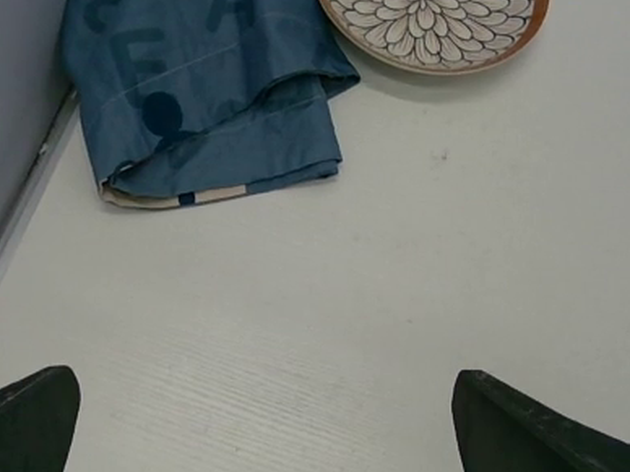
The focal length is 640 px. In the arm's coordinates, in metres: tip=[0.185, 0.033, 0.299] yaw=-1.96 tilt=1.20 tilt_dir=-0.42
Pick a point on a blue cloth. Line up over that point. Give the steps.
Blue cloth: pixel (207, 65)
Where the gripper would land: (245, 468)
Offset right in the picture ≈ -0.038 m
Offset up in the picture ≈ 0.296 m
Picture right, in the arm's axes = (cos(yaw), sin(yaw)) = (cos(-1.96), sin(-1.96)) = (-0.379, -0.925)
Picture up, in the arm's axes = (-sin(yaw), cos(yaw)) = (0.925, -0.379)
Move = offset right * picture right + offset up * picture up = -0.038 * (-0.379, -0.925) + 0.296 * (0.925, -0.379) = (0.288, -0.077) m
Target = tip + move = (0.185, 0.033) + (0.288, -0.077) = (0.473, -0.044) m
Length of the move = sqrt(0.288^2 + (-0.077)^2) = 0.298 m
Lined up already (within 0.02 m)? 0.298 >= 0.02, so no
